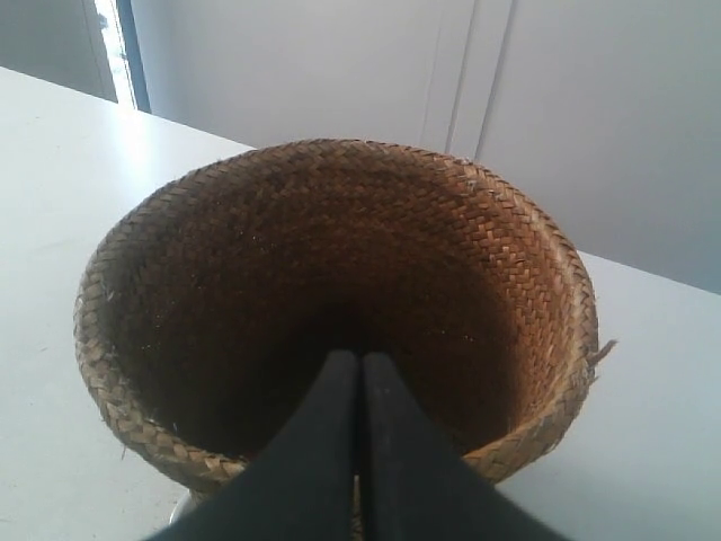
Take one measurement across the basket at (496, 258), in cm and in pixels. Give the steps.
True size ≈ 24.3 cm
Edge pixels: (75, 322), (594, 303)
Apparent size = √((594 − 75)² + (322 − 303)²) = 519 px
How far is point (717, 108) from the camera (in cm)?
102.6
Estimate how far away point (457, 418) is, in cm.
46.5
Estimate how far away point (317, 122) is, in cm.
144.9
